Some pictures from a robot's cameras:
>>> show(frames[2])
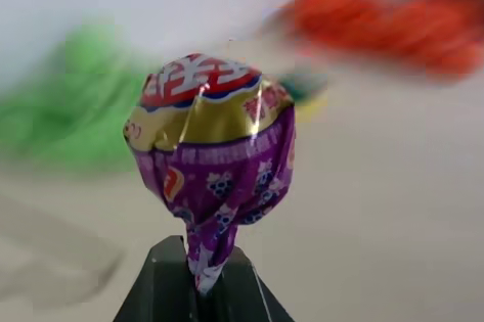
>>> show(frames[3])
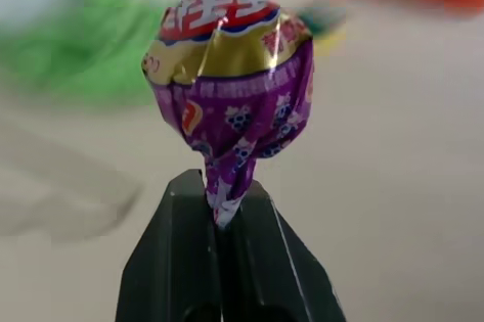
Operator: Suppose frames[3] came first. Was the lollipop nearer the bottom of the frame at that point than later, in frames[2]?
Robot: no
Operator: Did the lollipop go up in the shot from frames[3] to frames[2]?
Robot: no
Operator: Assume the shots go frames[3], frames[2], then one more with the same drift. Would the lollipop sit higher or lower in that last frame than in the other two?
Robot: lower
